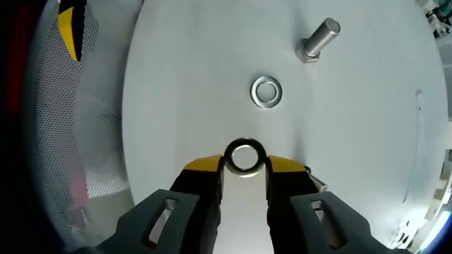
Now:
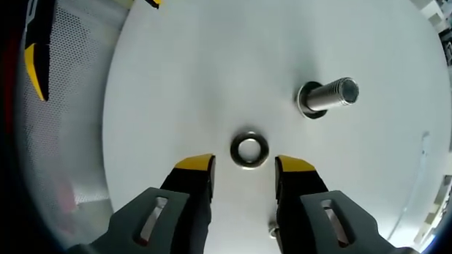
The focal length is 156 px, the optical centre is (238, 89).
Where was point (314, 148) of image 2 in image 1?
[319, 89]
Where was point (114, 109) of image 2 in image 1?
[134, 79]
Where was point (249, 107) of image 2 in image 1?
[260, 57]
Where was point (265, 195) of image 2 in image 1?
[285, 135]
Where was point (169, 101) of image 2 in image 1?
[191, 60]
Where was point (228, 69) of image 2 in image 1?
[240, 32]
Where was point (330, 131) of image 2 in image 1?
[329, 75]
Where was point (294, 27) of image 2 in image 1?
[286, 1]
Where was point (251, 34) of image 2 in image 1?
[254, 7]
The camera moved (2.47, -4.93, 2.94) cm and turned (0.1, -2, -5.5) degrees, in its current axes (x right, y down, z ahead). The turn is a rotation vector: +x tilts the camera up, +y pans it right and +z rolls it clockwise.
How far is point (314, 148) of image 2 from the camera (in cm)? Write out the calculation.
Same point in image 1: (319, 89)
Lens distortion: too large to triangulate
Depth ≈ 13.4 cm
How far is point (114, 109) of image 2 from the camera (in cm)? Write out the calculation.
Same point in image 1: (134, 79)
Lens distortion: too large to triangulate
Depth ≈ 14.3 cm
